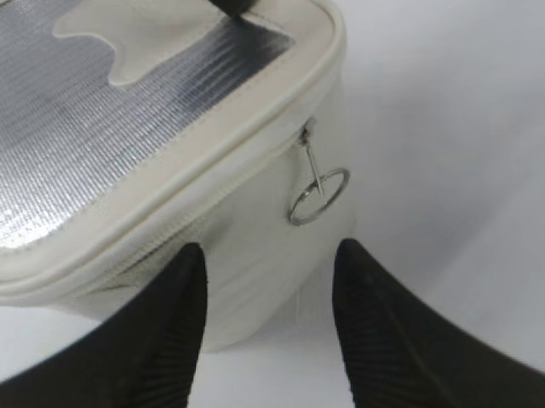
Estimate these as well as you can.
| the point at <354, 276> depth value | 9.6 cm |
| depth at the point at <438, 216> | 24.2 cm |
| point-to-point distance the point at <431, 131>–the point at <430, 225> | 6.8 cm |
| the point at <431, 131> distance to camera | 27.2 cm |
